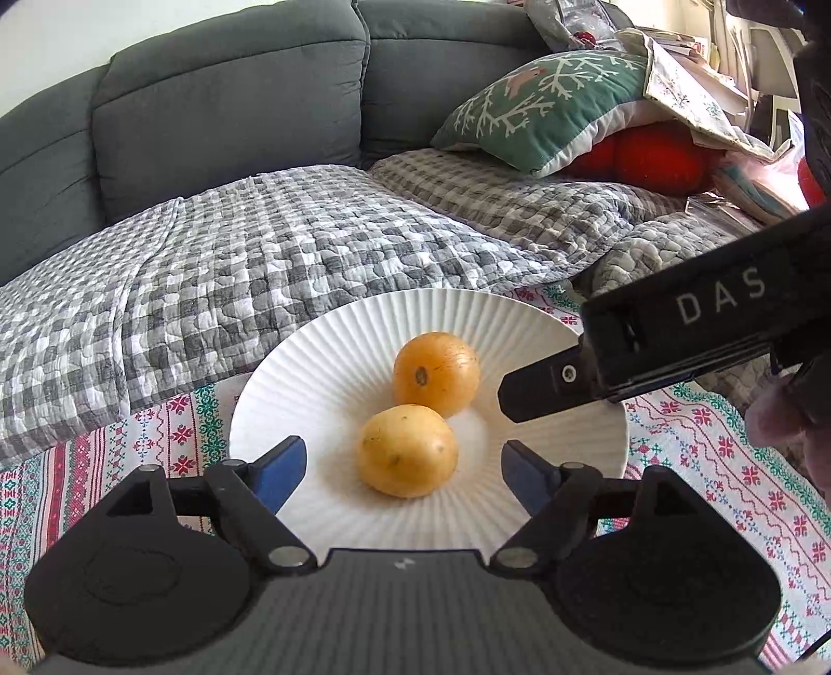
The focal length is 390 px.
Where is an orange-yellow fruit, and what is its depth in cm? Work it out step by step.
Location: (437, 366)
Edge pixels: (396, 361), (478, 384)
Apparent span = √((478 − 396)² + (384 − 361)²) = 85 px
Physical span ≈ 5.0 cm
Depth = focal length × physical span / apparent span = 390 × 5.0 / 85 = 22.9 cm
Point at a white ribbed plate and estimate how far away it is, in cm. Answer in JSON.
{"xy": [324, 380], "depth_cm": 24.1}
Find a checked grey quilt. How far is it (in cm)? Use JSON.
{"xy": [177, 298], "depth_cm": 27.8}
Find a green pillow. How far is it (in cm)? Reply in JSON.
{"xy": [544, 116], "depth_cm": 37.8}
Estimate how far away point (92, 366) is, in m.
0.230
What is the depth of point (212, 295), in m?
0.279
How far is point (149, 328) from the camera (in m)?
0.261
